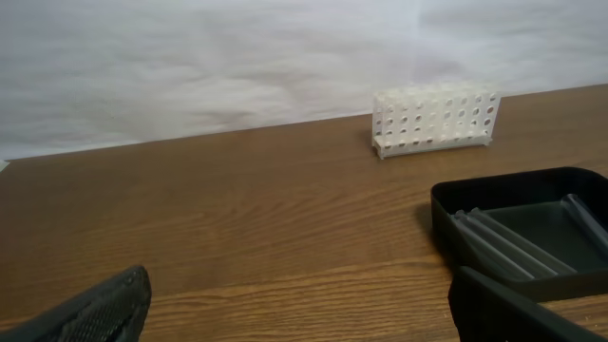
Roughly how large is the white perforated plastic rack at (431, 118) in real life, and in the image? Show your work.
True span ≈ 18.4 cm
Edge pixels: (373, 125), (497, 109)
Apparent span = √((497 − 373)² + (125 − 109)²) = 125 px
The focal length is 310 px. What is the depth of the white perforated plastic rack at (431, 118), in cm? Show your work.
Distance = focal length × true span / apparent span = 310 × 18.4 / 125 = 45.6 cm
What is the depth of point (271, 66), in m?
0.575
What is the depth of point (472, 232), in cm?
32.3
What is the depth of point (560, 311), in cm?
24.5
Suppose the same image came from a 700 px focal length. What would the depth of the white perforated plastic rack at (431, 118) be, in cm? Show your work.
Distance = focal length × true span / apparent span = 700 × 18.4 / 125 = 103.0 cm
